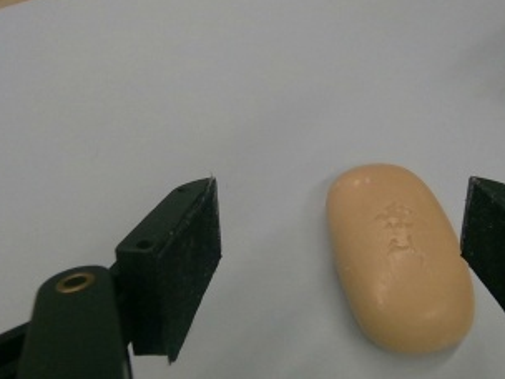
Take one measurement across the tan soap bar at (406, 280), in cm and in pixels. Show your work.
Real span ≈ 8.8 cm
Opposite edges: (362, 167), (433, 350)
Span in pixels = √((433 - 362)² + (350 - 167)²) = 196 px
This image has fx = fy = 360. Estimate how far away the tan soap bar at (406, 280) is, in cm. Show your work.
Distance = focal length · real span / span in pixels = 360 · 8.8 / 196 = 16.2 cm
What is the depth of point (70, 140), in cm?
21.8
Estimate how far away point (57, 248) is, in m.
0.178
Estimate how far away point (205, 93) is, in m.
0.245
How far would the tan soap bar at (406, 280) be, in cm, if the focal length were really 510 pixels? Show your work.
Distance = focal length · real span / span in pixels = 510 · 8.8 / 196 = 22.9 cm
